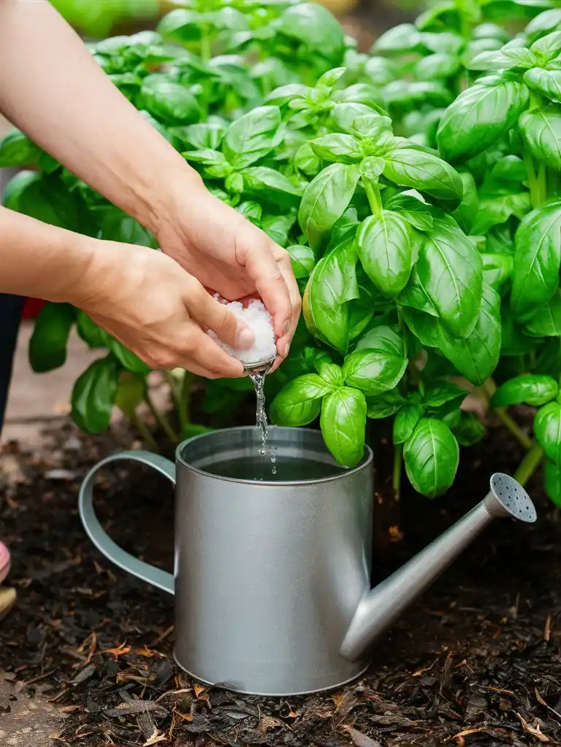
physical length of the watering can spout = 207 millimeters
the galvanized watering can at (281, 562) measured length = 377 millimeters
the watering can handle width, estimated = 94 millimeters
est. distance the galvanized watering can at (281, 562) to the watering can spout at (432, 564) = 128 millimeters
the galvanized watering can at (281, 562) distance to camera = 1188 millimeters
